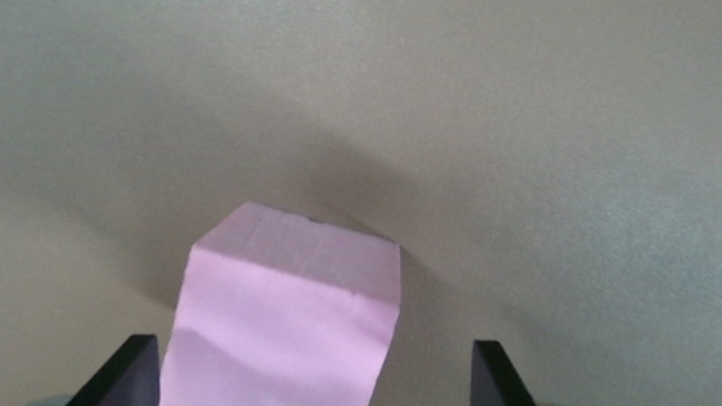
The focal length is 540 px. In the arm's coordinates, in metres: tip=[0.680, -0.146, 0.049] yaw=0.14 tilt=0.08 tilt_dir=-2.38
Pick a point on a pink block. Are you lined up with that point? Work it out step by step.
Pink block: pixel (288, 307)
Going straight down, the gripper lands at: (316, 367)
Error right in the image: about -0.007 m
Error up in the image: about 0.023 m
Image right, in the arm's axes = (cos(yaw), sin(yaw)) = (cos(0.14), sin(0.14)) = (0.990, 0.140)
Image up, in the arm's axes = (-sin(yaw), cos(yaw)) = (-0.140, 0.990)
Move = error right * image right + error up * image up = -0.007 * (0.990, 0.140) + 0.023 * (-0.140, 0.990) = (-0.010, 0.022) m
Target = tip + move = (0.680, -0.146) + (-0.010, 0.022) = (0.670, -0.124) m
Distance to move = sqrt((-0.010)^2 + 0.022^2) = 0.024 m
Lined up (within 0.02 m)? 0.024 >= 0.02, so no
